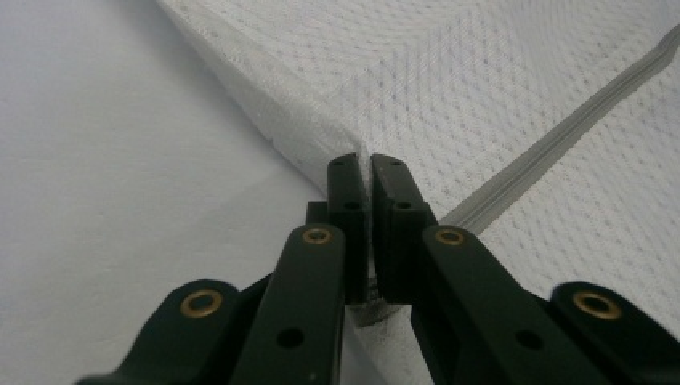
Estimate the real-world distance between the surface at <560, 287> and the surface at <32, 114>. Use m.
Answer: roughly 0.14 meters
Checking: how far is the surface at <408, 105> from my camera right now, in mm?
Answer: It's roughly 140 millimeters from the lens.
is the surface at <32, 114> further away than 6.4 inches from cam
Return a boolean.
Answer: False
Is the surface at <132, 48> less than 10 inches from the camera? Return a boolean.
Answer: True
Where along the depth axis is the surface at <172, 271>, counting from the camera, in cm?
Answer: The depth is 10 centimeters.
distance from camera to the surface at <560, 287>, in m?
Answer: It's about 0.06 meters away.
